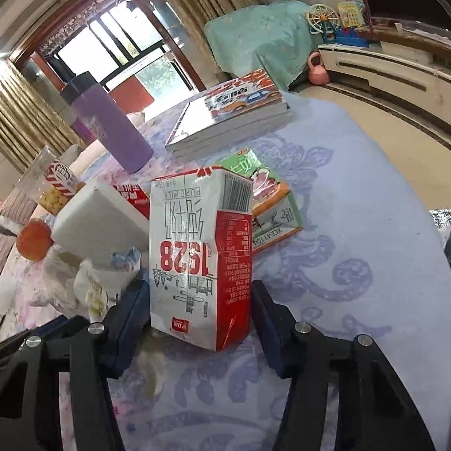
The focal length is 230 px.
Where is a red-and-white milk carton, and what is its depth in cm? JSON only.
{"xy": [199, 209], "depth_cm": 9.6}
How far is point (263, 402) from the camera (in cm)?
7.5
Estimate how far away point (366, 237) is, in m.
0.094
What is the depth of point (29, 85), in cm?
144.8
